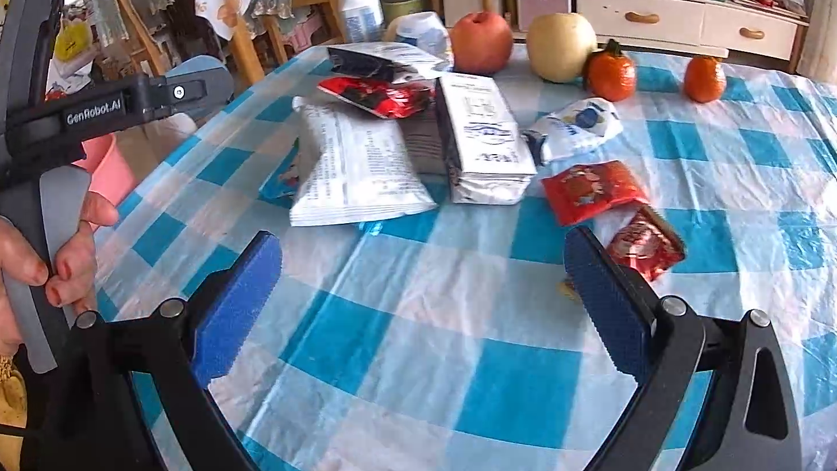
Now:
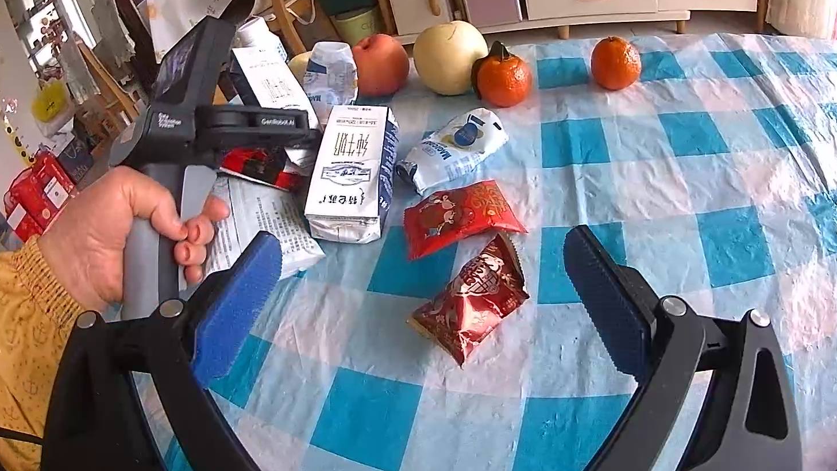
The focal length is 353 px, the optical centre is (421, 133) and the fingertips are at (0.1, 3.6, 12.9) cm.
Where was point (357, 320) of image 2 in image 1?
[502, 287]
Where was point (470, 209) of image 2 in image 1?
[616, 182]
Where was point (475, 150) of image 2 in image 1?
[595, 133]
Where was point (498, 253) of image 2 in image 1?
[650, 222]
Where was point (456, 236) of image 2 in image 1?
[606, 206]
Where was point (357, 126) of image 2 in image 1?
[474, 92]
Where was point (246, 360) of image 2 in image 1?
[355, 336]
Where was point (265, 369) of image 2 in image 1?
[386, 346]
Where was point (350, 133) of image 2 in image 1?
[470, 97]
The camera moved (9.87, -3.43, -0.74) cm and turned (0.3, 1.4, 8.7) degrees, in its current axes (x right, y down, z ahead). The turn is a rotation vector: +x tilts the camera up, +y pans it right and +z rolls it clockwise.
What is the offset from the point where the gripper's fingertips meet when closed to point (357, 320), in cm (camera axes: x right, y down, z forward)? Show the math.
Match in image 1: (502, 287)
Lens distortion: too large to triangulate
Depth ≈ 20.1 cm
Right of the camera ≈ -4.1 cm
Down from the camera ≈ 12.0 cm
Offset = (right, down, depth) − fingertips = (-4.1, 12.0, 20.1) − (0.1, 3.6, 12.9) = (-4.2, 8.4, 7.2) cm
Would the fingertips close on that exact spot? no
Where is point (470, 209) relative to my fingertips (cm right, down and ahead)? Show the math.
Match in image 1: (616, 182)
Lens distortion: too large to triangulate
Depth ≈ 22.2 cm
Right of the camera ≈ 3.2 cm
Down from the camera ≈ 4.9 cm
Offset = (right, down, depth) − fingertips = (3.2, 4.9, 22.2) − (0.1, 3.6, 12.9) = (3.1, 1.3, 9.3) cm
Would the fingertips close on that exact spot? no
